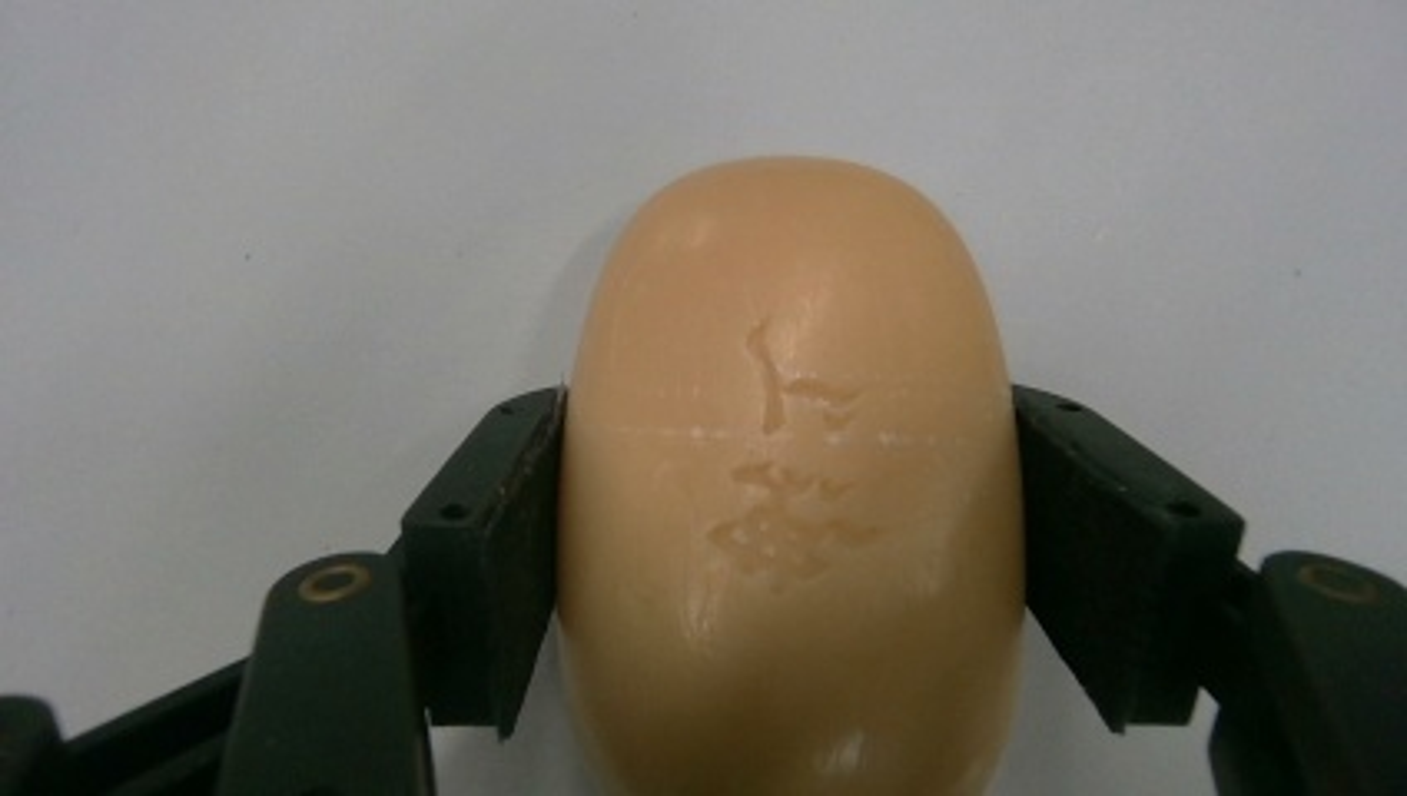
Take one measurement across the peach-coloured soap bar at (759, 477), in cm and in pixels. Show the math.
Real span ≈ 5.2 cm
Edges: (565, 477), (1017, 477)
Apparent span = 1017 - 565 = 452 px
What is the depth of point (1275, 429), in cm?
10.7
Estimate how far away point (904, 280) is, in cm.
8.3
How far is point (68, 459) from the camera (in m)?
0.112
